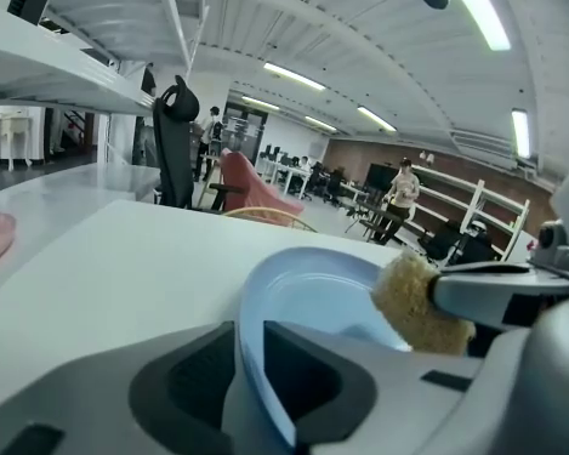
* **farther one between the spot at pixel (419, 242) and the spot at pixel (137, 95):** the spot at pixel (419, 242)
* **farther one between the spot at pixel (235, 289) and the spot at pixel (350, 233):** the spot at pixel (350, 233)
* **farther one between the spot at pixel (301, 79) and the spot at pixel (212, 102):** the spot at pixel (212, 102)
* **the spot at pixel (249, 112) range from camera:** 4.86 metres
* **real distance the spot at pixel (235, 289) to the spot at pixel (301, 79):** 3.86 metres
